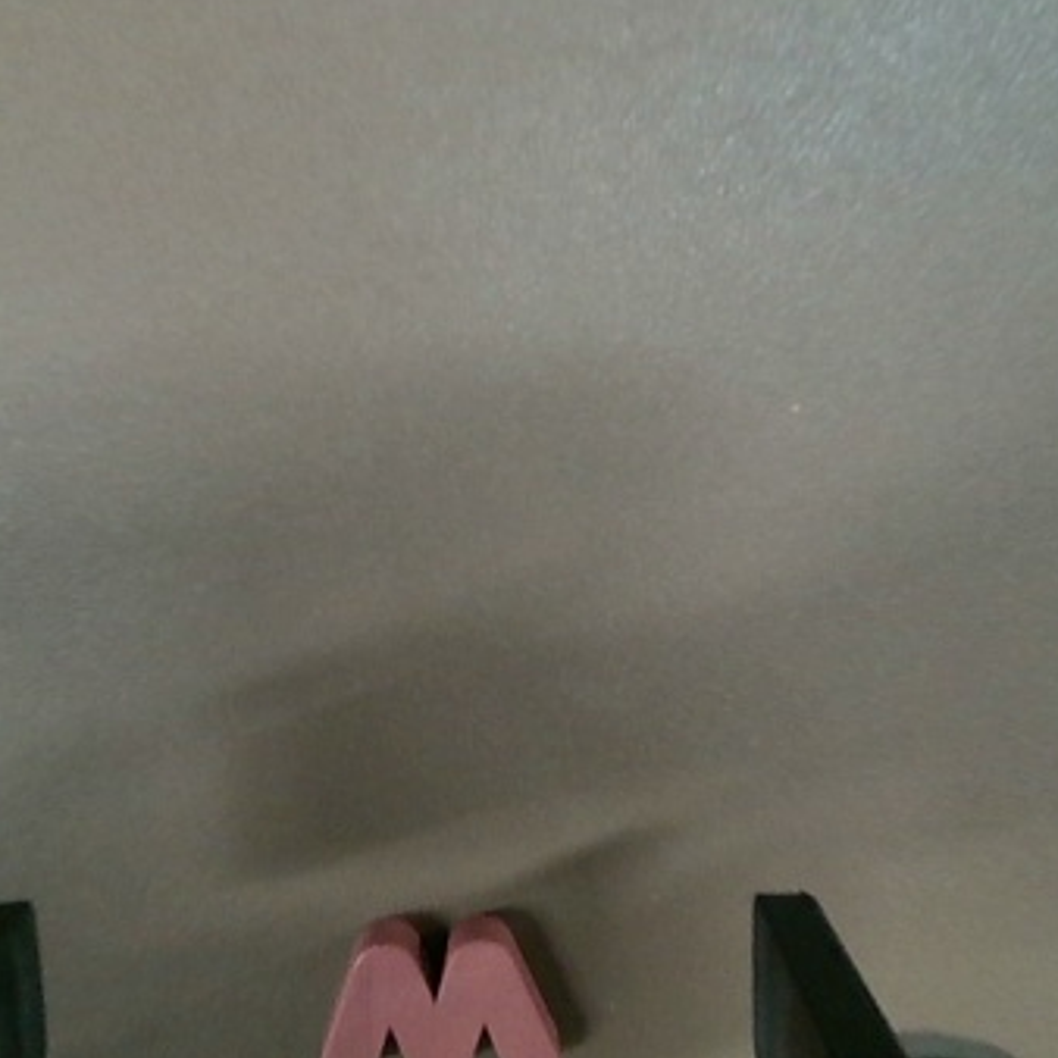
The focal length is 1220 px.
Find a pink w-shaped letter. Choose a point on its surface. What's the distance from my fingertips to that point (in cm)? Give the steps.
Where the fingertips would meet: pixel (399, 915), depth ≈ 16.4 cm
Pink w-shaped letter: pixel (489, 993), depth ≈ 17.6 cm
Ahead = object depth − fingertip depth = 17.6 − 16.4 = 1.2 cm
Right of the fingertips ≈ 1.2 cm
Down from the fingertips ≈ 1.6 cm
Straight-line distance = √(ahead² + right² + down²) = √(1.2² + 1.2² + 1.6²) = 2.3 cm
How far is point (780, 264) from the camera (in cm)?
17.1
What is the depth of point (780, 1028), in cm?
13.5
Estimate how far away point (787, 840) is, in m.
0.181
